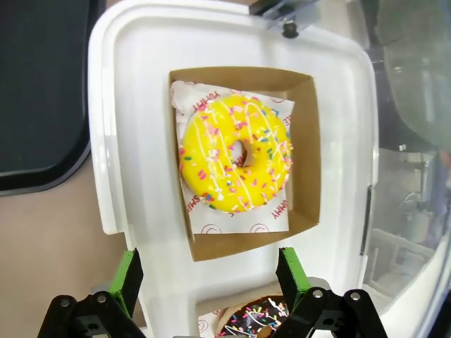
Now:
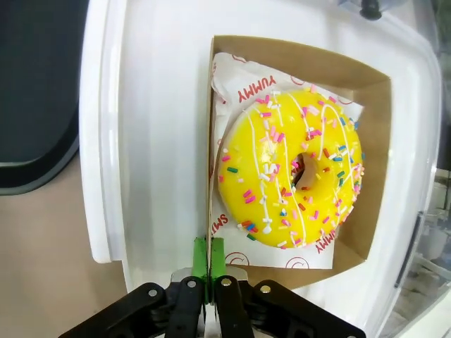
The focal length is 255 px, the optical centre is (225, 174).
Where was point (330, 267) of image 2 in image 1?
[287, 229]
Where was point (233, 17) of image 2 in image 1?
[188, 52]
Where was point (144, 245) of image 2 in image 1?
[139, 223]
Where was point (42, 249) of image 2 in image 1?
[61, 237]
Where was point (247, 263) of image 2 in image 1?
[220, 232]
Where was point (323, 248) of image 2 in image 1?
[278, 214]
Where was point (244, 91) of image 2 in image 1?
[197, 104]
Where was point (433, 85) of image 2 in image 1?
[366, 77]
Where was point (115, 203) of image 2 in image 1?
[118, 190]
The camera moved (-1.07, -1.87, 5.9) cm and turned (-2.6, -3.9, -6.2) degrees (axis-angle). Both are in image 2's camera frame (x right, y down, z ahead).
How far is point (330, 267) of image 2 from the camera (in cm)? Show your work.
Match in image 1: (287, 229)
Lens distortion: too large to triangulate
Depth ≈ 16.8 cm
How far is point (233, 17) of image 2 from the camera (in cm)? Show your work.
Match in image 1: (188, 52)
Lens distortion: too large to triangulate
Depth ≈ 13.2 cm
